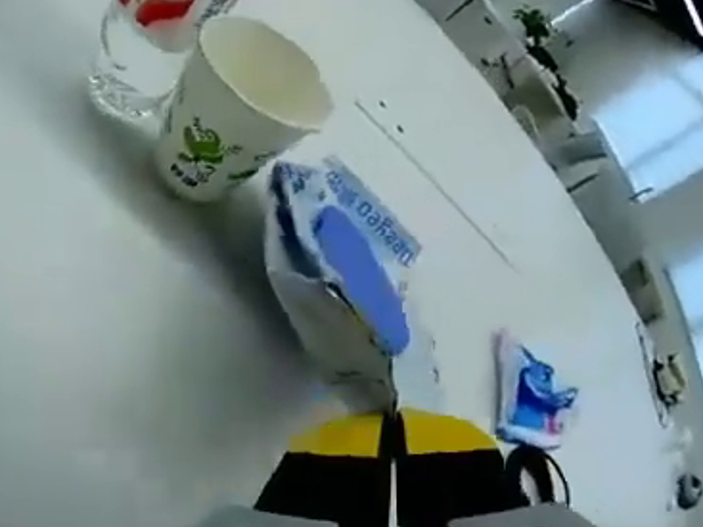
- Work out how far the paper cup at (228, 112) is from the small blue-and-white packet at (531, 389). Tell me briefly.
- Around 13.2 in.
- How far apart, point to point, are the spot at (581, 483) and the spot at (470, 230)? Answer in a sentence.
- My estimate is 14.2 in.
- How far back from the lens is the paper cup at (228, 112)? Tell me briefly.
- Around 5.9 in.
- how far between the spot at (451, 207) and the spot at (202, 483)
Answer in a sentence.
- That's roughly 14.2 in.
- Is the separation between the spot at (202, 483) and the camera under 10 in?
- Yes.
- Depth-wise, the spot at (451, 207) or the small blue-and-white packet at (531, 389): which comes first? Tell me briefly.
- The small blue-and-white packet at (531, 389).
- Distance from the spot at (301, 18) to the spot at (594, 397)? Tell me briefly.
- Around 26.8 in.
